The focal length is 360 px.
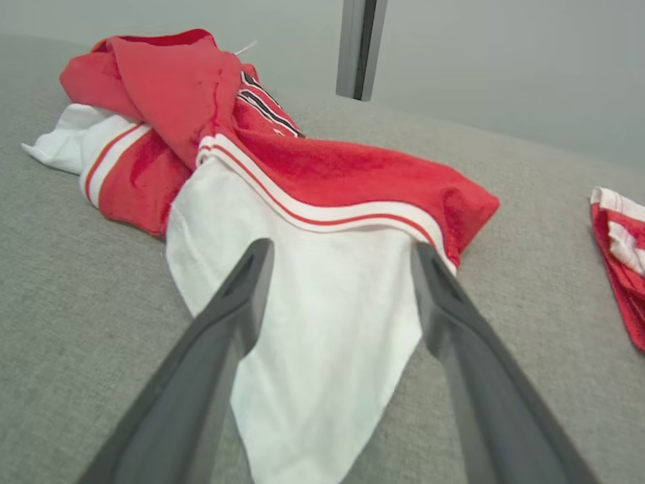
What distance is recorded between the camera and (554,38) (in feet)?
1.685

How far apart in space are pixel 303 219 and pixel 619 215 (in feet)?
0.708

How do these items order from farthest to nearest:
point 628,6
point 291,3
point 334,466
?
point 291,3, point 628,6, point 334,466

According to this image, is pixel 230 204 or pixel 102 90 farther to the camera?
pixel 102 90

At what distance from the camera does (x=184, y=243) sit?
17.3 cm

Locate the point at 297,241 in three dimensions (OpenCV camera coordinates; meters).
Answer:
(-0.013, -0.001, 0.181)

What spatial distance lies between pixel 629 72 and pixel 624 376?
58.7 cm

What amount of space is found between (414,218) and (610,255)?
0.143 meters

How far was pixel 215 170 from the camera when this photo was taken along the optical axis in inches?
7.22

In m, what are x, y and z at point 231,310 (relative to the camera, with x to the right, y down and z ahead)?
(-0.021, 0.015, 0.082)

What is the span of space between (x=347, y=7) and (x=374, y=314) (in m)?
0.609

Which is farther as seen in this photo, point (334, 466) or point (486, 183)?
point (486, 183)

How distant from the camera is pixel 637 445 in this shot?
5.38 inches

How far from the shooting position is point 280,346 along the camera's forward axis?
0.155 meters

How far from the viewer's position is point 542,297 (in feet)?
0.612

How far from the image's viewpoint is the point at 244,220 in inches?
6.94

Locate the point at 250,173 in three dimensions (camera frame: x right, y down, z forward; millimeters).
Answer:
(-37, -36, 187)

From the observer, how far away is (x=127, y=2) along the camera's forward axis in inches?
27.14

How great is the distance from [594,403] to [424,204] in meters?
0.117

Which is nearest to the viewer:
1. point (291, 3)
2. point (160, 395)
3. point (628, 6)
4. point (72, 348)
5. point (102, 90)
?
point (160, 395)

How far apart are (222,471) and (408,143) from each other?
0.267 metres

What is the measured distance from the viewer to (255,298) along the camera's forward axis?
88 millimetres

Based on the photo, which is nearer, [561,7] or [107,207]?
[107,207]
